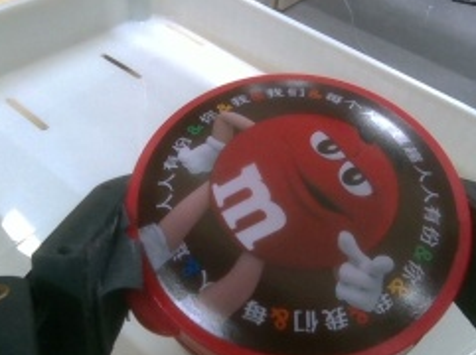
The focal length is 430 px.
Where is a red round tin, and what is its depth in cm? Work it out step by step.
Location: (293, 219)
Edge pixels: (133, 232), (469, 232)
Span in pixels = 469 − 133 = 336 px
Real span ≈ 6.2 cm
Distance from the camera = focal length × real span ÷ span in pixels = 430 × 6.2 ÷ 336 = 7.9 cm
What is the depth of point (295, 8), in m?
1.741
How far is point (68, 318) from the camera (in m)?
0.067
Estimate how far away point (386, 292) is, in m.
0.073
